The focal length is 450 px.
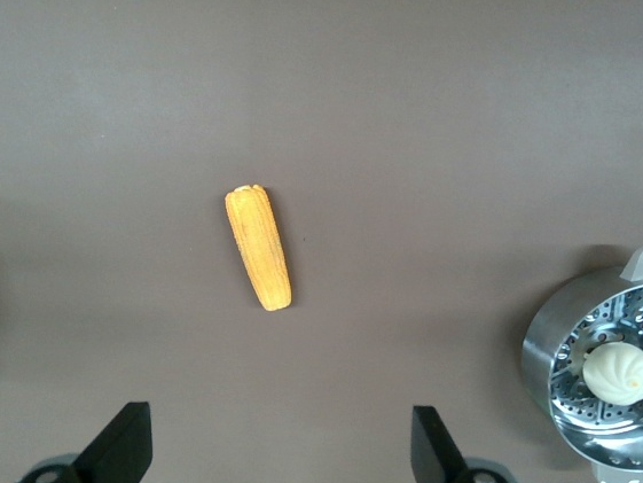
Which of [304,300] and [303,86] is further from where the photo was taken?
[304,300]

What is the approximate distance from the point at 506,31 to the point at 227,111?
0.336m

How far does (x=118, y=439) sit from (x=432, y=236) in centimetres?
48.6

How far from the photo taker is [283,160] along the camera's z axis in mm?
546

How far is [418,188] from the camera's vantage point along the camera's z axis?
0.551 m

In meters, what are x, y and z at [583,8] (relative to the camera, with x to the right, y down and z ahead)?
(0.297, -0.264, 0.510)

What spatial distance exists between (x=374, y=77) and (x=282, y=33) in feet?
0.386

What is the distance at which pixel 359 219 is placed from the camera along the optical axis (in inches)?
22.01

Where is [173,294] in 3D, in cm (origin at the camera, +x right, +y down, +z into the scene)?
(-19.5, 7.0, 58.0)

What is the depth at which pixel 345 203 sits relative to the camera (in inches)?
21.86

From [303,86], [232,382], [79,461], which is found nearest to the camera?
[79,461]

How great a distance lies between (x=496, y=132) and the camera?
0.537m

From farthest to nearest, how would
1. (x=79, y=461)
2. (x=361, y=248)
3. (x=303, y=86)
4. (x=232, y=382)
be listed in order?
(x=232, y=382) → (x=361, y=248) → (x=303, y=86) → (x=79, y=461)

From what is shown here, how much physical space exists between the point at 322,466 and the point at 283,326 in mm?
221

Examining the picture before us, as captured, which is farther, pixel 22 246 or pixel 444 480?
pixel 22 246

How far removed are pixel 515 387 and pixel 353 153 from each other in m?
0.385

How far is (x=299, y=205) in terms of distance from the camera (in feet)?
1.825

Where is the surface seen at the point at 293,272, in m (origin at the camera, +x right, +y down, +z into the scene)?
(-0.036, 0.040, 0.573)

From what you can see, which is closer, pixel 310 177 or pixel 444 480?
pixel 444 480

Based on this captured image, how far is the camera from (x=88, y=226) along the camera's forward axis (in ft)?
1.850

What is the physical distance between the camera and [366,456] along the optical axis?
62.4 cm

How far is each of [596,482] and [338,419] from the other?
384 mm

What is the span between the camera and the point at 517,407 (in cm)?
60.8
